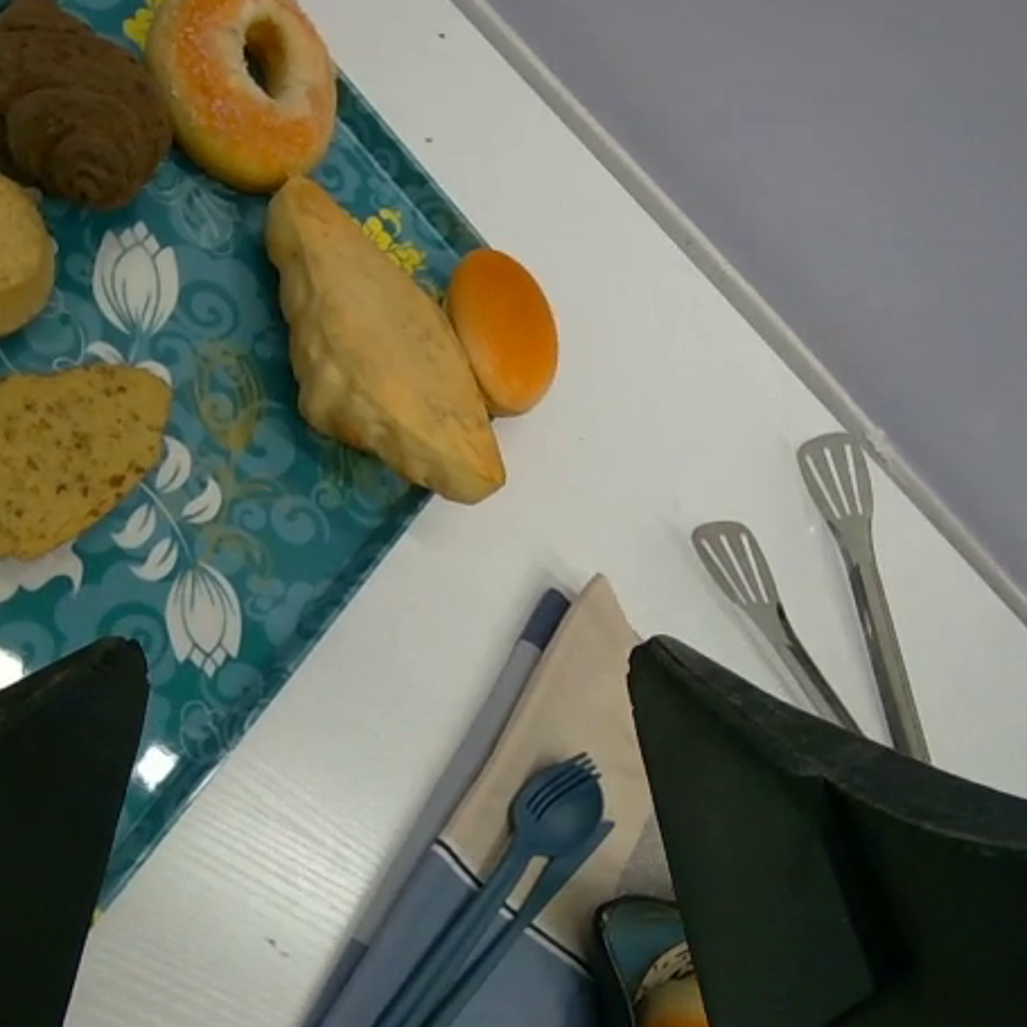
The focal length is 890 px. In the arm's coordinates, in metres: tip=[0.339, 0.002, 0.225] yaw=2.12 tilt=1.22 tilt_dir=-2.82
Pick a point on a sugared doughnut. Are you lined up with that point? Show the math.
Sugared doughnut: at (242, 66)
Spot straight below the gripper: (113, 726)
Error right in the image ≈ 0.021 m
Error up in the image ≈ 0.268 m
Image right, in the arm's axes = (cos(yaw), sin(yaw)) = (cos(2.12), sin(2.12)) = (-0.522, 0.853)
Image up, in the arm's axes = (-sin(yaw), cos(yaw)) = (-0.853, -0.522)
Move = error right × image right + error up × image up = 0.021 × (-0.522, 0.853) + 0.268 × (-0.853, -0.522) = (-0.240, -0.122) m
New position = tip + move = (0.339, 0.002) + (-0.240, -0.122) = (0.099, -0.120) m
Distance to move = √((-0.240)² + (-0.122)²) = 0.269 m
Lined up (within 0.02 m)? 0.269 ≥ 0.02, so no
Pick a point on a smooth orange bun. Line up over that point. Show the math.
Smooth orange bun: at (497, 308)
Spot straight below the gripper: (113, 726)
Error right in the image ≈ 0.143 m
Error up in the image ≈ 0.187 m
Image right, in the arm's axes = (cos(yaw), sin(yaw)) = (cos(2.12), sin(2.12)) = (-0.522, 0.853)
Image up, in the arm's axes = (-sin(yaw), cos(yaw)) = (-0.853, -0.522)
Move = error right × image right + error up × image up = 0.143 × (-0.522, 0.853) + 0.187 × (-0.853, -0.522) = (-0.234, 0.024) m
New position = tip + move = (0.339, 0.002) + (-0.234, 0.024) = (0.105, 0.026) m
Distance to move = √((-0.234)² + 0.024²) = 0.235 m
Lined up before the move (within 0.02 m)? 0.235 ≥ 0.02, so no
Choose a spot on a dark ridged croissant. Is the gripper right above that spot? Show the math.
Dark ridged croissant: at (66, 111)
Spot straight below the gripper: (113, 726)
Error right in the image ≈ -0.046 m
Error up in the image ≈ 0.197 m
Image right, in the arm's axes = (cos(yaw), sin(yaw)) = (cos(2.12), sin(2.12)) = (-0.522, 0.853)
Image up, in the arm's axes = (-sin(yaw), cos(yaw)) = (-0.853, -0.522)
Move = error right × image right + error up × image up = -0.046 × (-0.522, 0.853) + 0.197 × (-0.853, -0.522) = (-0.144, -0.142) m
New position = tip + move = (0.339, 0.002) + (-0.144, -0.142) = (0.195, -0.140) m
Distance to move = √((-0.144)² + (-0.142)²) = 0.202 m
Lined up (within 0.02 m)? 0.202 ≥ 0.02, so no
